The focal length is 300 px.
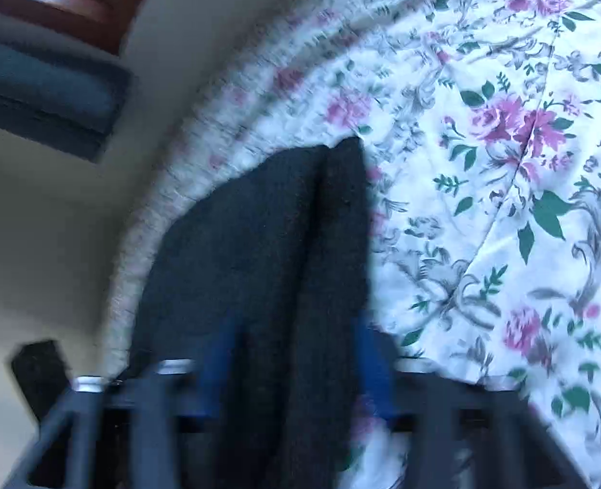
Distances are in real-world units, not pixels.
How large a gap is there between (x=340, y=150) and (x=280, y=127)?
11.5 centimetres

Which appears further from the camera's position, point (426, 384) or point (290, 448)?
point (290, 448)

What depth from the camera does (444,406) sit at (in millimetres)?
61

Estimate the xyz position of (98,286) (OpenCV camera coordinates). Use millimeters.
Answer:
(-863, 182, 1055)

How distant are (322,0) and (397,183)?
31.4 cm

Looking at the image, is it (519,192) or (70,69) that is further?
(70,69)

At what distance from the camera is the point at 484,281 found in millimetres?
96

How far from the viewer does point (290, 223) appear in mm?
148

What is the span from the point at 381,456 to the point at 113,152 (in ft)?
3.298

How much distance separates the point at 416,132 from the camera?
0.141m

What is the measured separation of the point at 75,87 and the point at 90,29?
144 millimetres

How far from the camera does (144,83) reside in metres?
0.573

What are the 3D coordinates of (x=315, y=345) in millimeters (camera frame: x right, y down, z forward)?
(6, 43, 122)

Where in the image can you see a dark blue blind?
(17, 88)

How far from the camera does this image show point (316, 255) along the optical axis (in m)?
0.144

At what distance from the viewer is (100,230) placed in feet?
3.655

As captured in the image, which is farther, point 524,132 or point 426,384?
point 524,132

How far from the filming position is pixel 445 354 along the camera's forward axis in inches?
3.84
